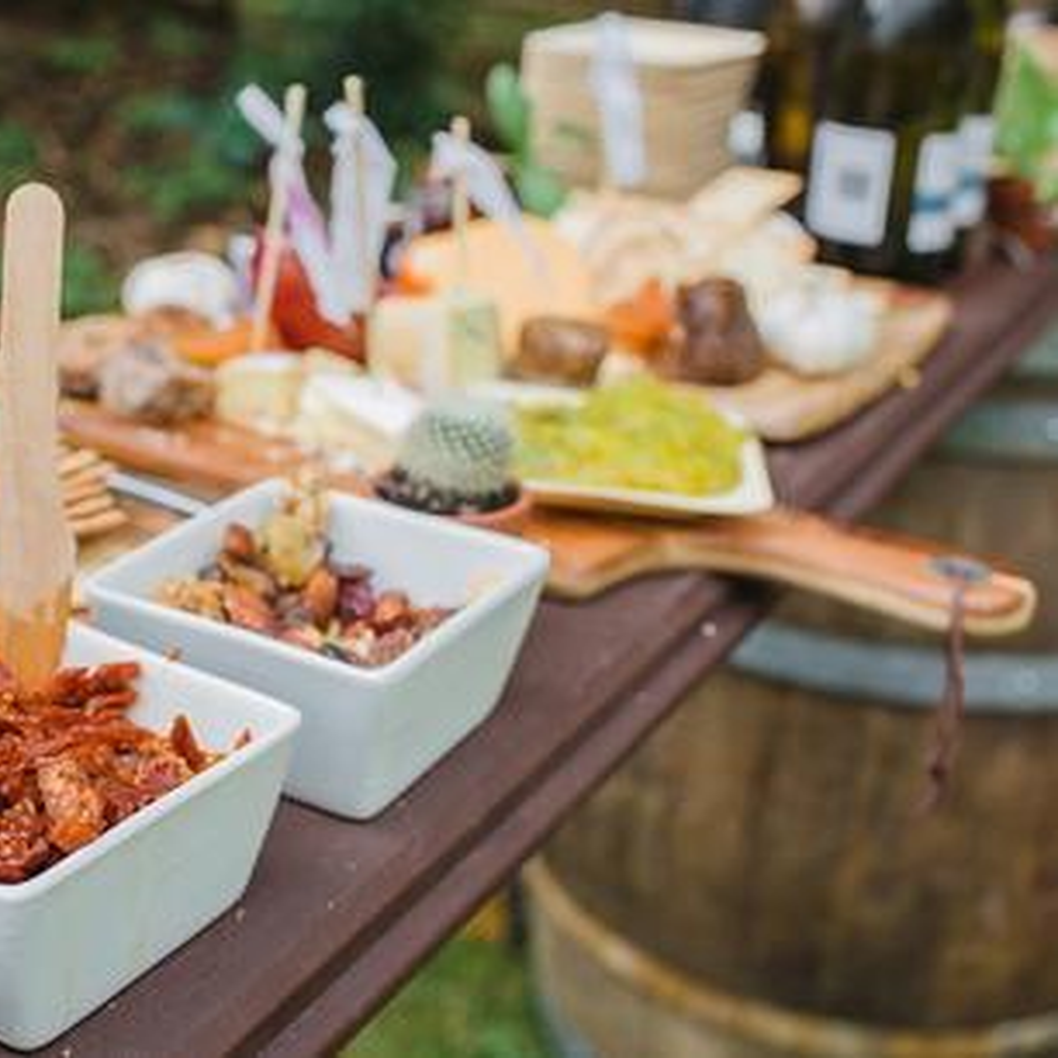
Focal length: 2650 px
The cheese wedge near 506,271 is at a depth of 46.2 in.
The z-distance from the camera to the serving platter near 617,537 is 37.0 in.
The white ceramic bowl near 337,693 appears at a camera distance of 29.5 in.
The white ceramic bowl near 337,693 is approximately 5.0 in in width.
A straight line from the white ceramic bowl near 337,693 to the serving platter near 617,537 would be 8.7 in long.
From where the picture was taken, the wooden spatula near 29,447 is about 29.1 in away.
